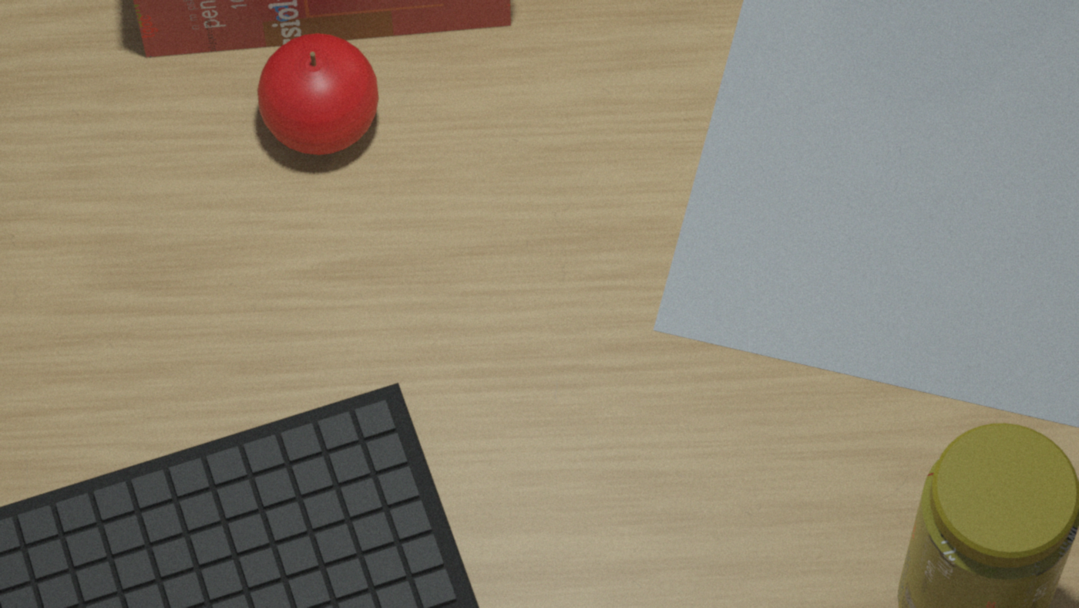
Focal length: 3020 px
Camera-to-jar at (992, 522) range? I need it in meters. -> Looks like 1.33 m.
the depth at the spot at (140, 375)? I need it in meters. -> Somewhere near 1.52 m.
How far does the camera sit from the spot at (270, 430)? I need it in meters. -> 1.49 m from the camera.
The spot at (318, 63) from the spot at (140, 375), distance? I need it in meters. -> Around 0.18 m, point to point.
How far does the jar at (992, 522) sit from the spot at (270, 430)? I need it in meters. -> Best guess: 0.37 m.
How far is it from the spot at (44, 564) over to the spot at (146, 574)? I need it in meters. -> It's about 0.05 m.
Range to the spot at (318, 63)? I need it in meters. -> About 1.53 m.
